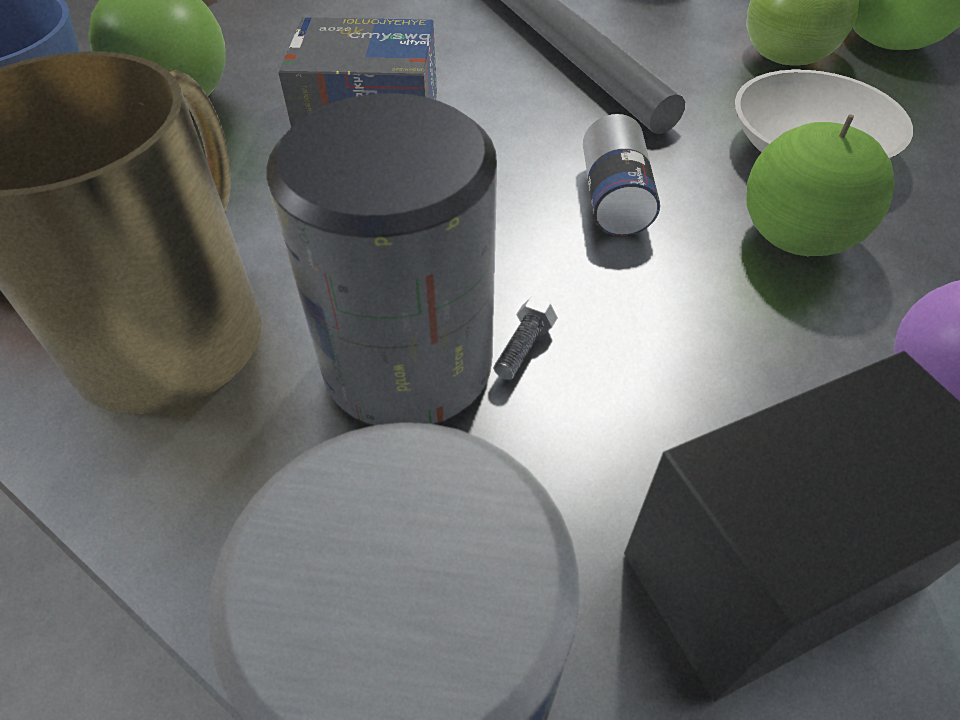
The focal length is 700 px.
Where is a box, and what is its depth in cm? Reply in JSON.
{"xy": [802, 520], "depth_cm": 18.4}
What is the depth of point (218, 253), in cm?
27.0
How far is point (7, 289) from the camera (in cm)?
24.3
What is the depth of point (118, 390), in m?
0.279
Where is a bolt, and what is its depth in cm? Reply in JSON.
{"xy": [530, 327], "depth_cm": 30.6}
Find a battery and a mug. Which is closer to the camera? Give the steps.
Battery: at (620, 176), depth ≈ 34.2 cm
Mug: at (122, 229), depth ≈ 22.7 cm
Depths: 22.7 < 34.2
Answer: mug
